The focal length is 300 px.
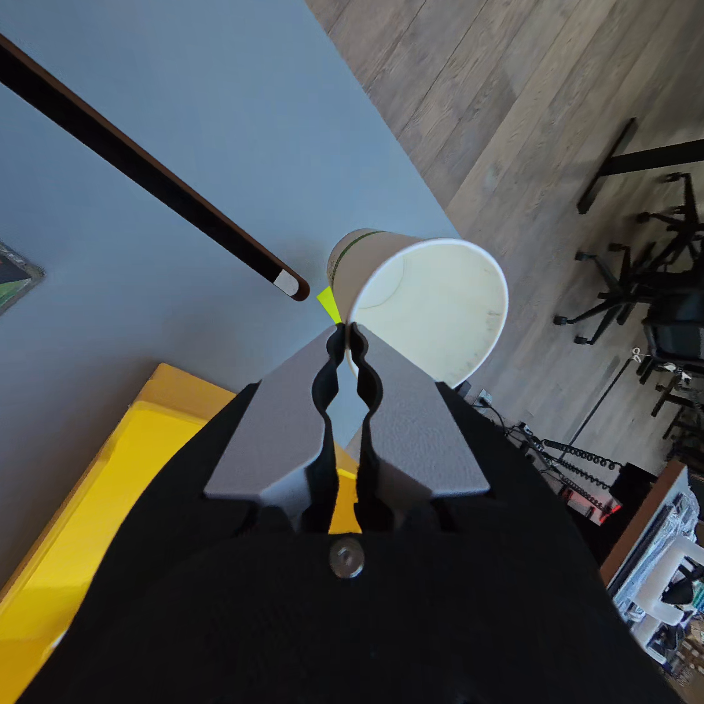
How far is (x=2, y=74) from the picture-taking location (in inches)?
6.37

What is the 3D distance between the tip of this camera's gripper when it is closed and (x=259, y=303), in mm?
138

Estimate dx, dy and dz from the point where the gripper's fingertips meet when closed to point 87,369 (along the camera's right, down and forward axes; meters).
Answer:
(-0.191, 0.026, 0.062)

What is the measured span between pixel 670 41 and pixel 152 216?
2819mm

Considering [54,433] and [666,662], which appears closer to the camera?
[54,433]

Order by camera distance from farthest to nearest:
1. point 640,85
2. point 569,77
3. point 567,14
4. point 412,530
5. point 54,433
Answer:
1. point 640,85
2. point 569,77
3. point 567,14
4. point 54,433
5. point 412,530

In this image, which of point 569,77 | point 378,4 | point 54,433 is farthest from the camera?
point 569,77

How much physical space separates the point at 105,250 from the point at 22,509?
0.674 feet

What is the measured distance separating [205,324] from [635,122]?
2.481m

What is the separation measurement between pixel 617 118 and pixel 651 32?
39.4 centimetres

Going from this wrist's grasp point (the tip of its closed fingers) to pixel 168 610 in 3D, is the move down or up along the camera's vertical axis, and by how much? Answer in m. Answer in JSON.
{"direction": "down", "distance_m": 0.052}

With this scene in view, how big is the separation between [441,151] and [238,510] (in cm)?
140.0

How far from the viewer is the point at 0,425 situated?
0.202 m

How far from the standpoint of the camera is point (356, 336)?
122mm

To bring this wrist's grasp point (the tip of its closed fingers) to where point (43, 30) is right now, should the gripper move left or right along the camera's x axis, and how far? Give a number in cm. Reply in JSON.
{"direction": "left", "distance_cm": 16.8}

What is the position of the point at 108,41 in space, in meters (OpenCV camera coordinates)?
(-0.144, -0.183, 0.174)

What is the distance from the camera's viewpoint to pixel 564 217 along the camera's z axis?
162.2 centimetres

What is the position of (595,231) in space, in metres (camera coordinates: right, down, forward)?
(1.484, -0.736, 1.799)

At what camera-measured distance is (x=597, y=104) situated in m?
1.471

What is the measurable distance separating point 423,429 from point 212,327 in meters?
0.221

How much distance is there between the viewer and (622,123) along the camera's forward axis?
161.6cm

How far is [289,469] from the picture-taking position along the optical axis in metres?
0.069

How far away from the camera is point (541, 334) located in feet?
6.091

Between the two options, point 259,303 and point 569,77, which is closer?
point 259,303

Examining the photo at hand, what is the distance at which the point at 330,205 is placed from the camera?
265 millimetres

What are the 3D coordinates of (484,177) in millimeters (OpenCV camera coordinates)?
(575, -756, 1278)

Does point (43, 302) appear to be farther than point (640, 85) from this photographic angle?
No
